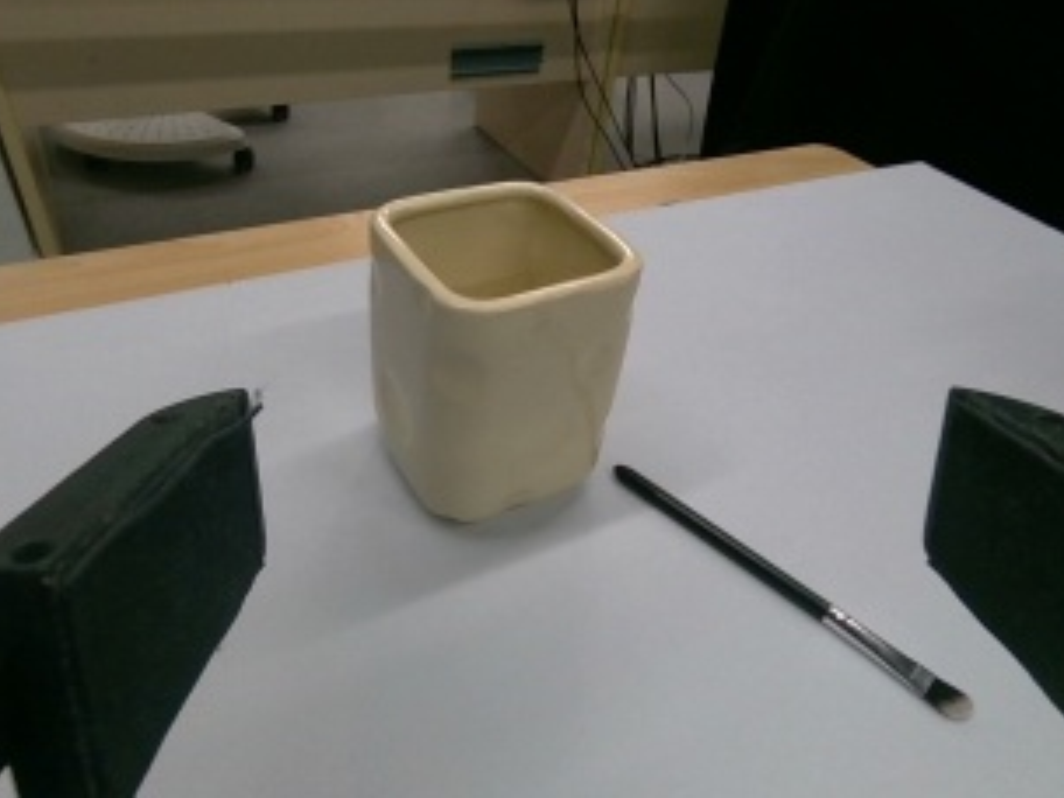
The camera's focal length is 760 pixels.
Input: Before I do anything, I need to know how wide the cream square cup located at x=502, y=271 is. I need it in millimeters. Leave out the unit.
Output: 96
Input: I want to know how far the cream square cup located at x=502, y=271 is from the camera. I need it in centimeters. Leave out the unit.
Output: 32.3
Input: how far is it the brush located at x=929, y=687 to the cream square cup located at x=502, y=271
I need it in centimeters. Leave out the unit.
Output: 22.4
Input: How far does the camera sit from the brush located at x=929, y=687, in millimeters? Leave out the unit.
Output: 265
